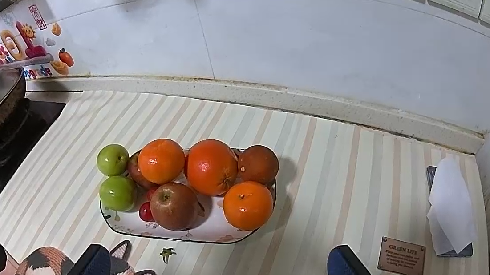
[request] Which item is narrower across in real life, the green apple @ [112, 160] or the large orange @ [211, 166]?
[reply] green apple
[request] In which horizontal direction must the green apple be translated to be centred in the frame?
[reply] right
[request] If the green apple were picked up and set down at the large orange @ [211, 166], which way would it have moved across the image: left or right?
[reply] right
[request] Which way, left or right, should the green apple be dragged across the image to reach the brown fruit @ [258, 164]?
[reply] right
